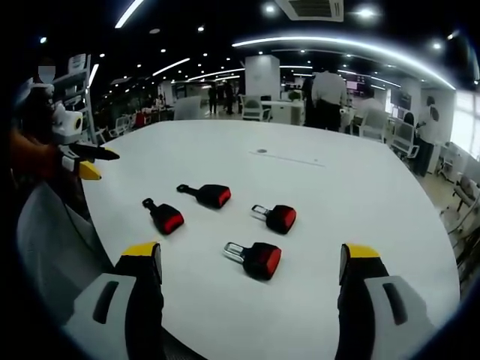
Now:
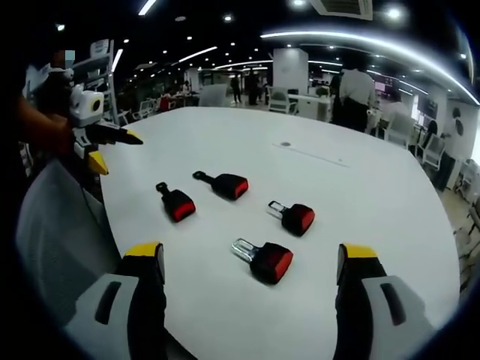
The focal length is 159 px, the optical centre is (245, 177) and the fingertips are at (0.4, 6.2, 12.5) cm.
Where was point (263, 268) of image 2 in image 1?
[255, 266]
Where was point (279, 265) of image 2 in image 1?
[270, 262]
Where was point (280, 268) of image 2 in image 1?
[271, 264]
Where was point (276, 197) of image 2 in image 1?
[257, 201]
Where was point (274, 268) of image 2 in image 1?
[265, 265]
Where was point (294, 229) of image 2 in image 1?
[278, 228]
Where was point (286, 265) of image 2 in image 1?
[276, 262]
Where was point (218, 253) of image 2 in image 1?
[210, 257]
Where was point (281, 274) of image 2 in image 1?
[273, 270]
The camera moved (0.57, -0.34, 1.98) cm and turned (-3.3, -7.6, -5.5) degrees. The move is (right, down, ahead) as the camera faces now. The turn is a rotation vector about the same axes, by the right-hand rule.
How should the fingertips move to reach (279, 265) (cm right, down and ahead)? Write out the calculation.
Match in image 1: (270, 262)
Lens distortion: too large to triangulate
Depth by eye ≈ 18.1 cm
Right of the camera ≈ 4.4 cm
Down from the camera ≈ 11.5 cm
From the fingertips = (right, down, depth) - fingertips = (4.4, 11.5, 18.1) - (0.4, 6.2, 12.5) = (4.0, 5.3, 5.6) cm
Between the fingers? no
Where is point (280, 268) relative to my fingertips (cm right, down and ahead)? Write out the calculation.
Match in image 1: (271, 264)
Lens distortion: too large to triangulate
Depth by eye ≈ 18.0 cm
Right of the camera ≈ 4.6 cm
Down from the camera ≈ 11.8 cm
From the fingertips = (right, down, depth) - fingertips = (4.6, 11.8, 18.0) - (0.4, 6.2, 12.5) = (4.2, 5.6, 5.5) cm
Between the fingers? no
